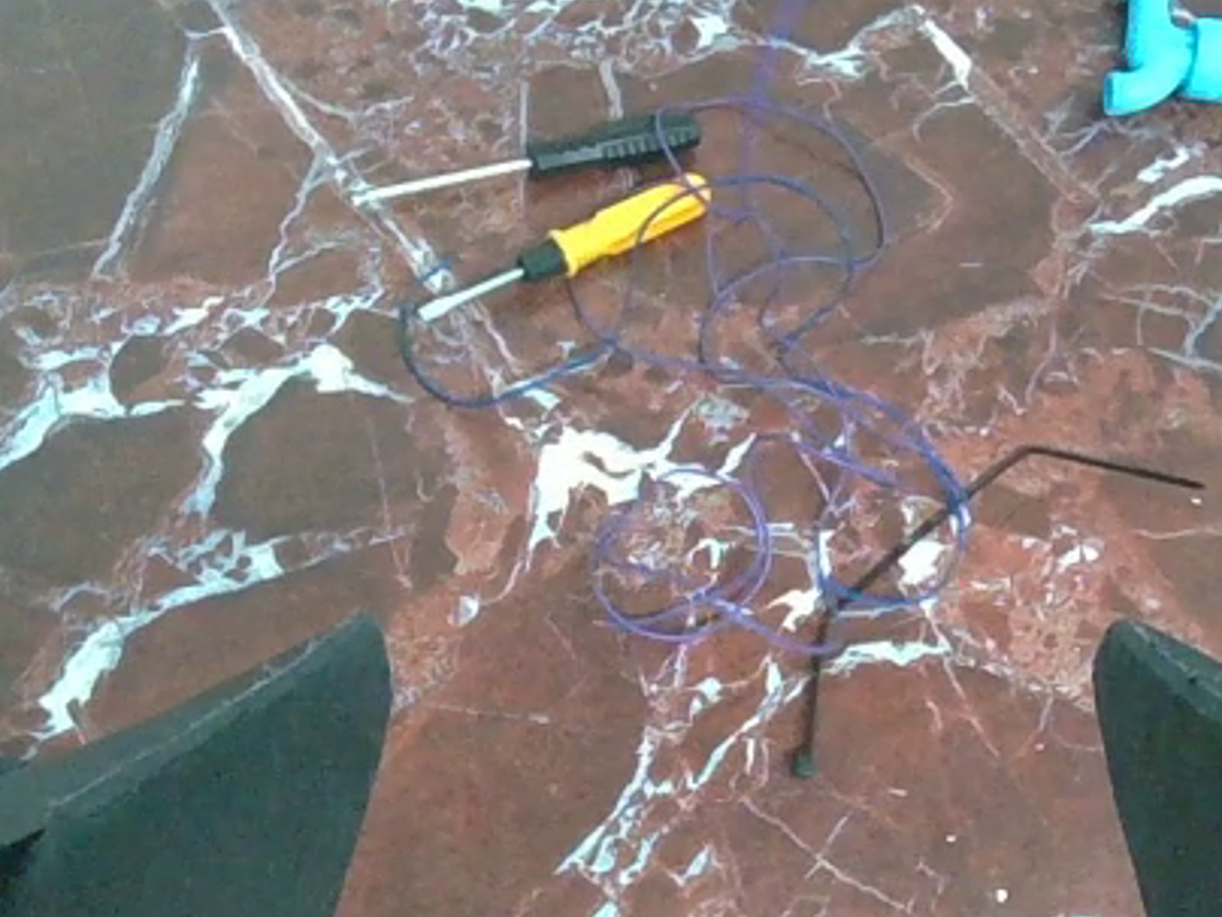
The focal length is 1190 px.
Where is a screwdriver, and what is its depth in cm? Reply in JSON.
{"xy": [657, 210], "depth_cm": 47.0}
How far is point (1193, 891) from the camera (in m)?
0.117
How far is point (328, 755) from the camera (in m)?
0.128
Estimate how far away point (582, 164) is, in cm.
48.5
